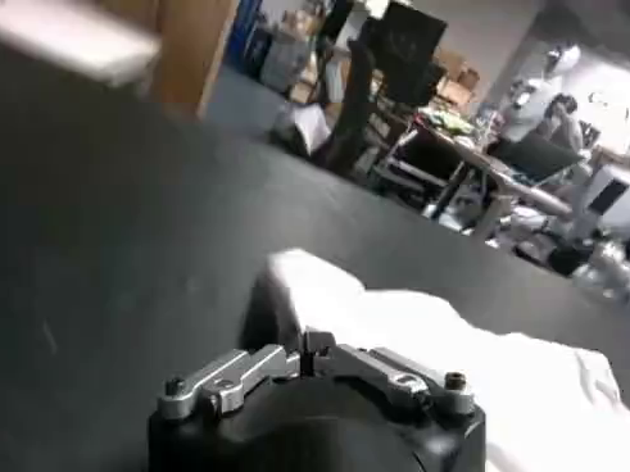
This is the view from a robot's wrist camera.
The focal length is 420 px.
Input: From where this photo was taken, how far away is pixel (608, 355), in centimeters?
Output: About 47.1 cm.
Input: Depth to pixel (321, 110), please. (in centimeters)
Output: Roughly 346.4 cm.
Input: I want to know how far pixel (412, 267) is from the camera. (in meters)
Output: The camera is 0.448 m from pixel (412, 267).
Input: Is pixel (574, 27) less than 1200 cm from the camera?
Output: yes
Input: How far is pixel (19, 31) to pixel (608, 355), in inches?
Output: The distance is about 34.0 in.
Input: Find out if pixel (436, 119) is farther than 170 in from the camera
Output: no
